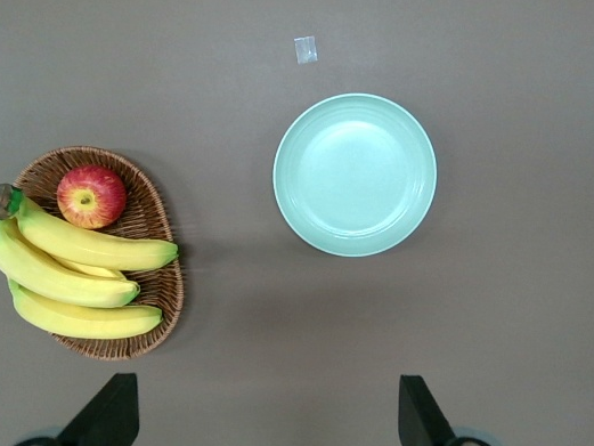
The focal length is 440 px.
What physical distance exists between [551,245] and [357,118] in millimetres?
300

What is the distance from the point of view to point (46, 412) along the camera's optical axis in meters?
0.633

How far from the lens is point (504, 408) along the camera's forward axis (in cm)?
60.9

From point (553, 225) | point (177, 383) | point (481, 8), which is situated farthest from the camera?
point (177, 383)

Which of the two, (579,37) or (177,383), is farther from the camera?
(177,383)

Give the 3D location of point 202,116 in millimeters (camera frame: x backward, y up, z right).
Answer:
(-550, 133, -118)

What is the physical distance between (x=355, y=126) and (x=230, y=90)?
0.159 meters

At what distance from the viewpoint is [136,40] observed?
1.754 feet

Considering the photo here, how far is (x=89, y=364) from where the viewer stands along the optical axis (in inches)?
24.28

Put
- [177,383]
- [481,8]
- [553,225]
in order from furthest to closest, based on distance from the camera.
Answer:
[177,383] > [553,225] > [481,8]

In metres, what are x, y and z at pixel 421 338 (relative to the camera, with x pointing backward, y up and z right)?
(-0.594, -0.155, 0.167)

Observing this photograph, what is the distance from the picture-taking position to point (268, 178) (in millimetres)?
562

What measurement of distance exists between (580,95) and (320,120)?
31.8 centimetres

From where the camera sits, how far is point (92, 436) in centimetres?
11.8

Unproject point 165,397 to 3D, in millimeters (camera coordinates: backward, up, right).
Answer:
(-622, -245, -184)

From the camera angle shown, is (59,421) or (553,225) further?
(59,421)

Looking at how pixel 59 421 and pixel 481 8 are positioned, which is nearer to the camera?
pixel 481 8

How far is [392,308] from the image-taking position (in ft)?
1.929

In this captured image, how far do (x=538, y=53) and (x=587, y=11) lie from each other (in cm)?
7.0

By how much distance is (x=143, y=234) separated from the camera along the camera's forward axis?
1.871 feet

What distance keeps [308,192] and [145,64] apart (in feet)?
0.838

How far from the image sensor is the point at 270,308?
593 millimetres

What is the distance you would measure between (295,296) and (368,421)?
0.210m
